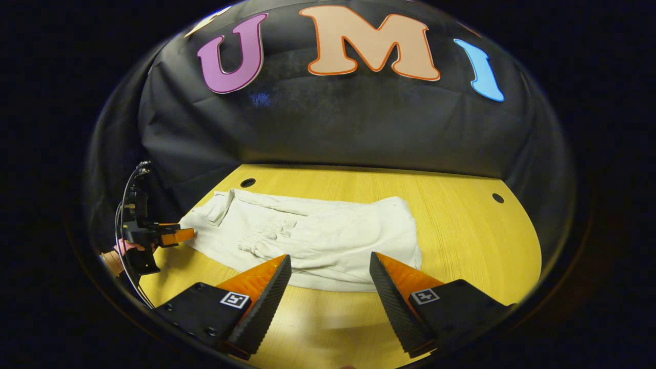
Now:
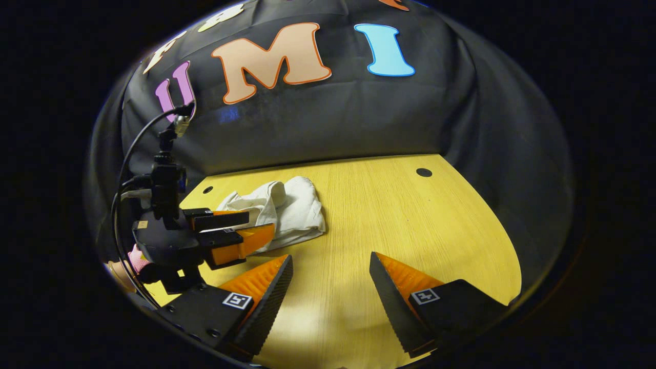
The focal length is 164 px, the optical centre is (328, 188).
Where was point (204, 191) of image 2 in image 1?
[242, 184]
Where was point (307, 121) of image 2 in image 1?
[408, 121]
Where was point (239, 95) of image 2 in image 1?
[332, 67]
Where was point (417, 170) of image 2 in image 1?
[492, 195]
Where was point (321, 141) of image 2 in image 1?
[415, 147]
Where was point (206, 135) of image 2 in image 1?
[261, 111]
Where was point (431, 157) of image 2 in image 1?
[497, 182]
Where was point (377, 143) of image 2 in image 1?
[463, 161]
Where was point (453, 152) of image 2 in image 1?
[511, 180]
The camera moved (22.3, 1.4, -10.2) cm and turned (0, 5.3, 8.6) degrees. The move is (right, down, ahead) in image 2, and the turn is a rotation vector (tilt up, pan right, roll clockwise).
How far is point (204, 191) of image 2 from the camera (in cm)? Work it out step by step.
Same point in image 1: (242, 184)
Lens distortion: too large to triangulate
Depth ≈ 62.0 cm
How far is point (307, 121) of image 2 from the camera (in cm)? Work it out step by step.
Same point in image 1: (408, 121)
Lens distortion: too large to triangulate
Depth ≈ 50.8 cm
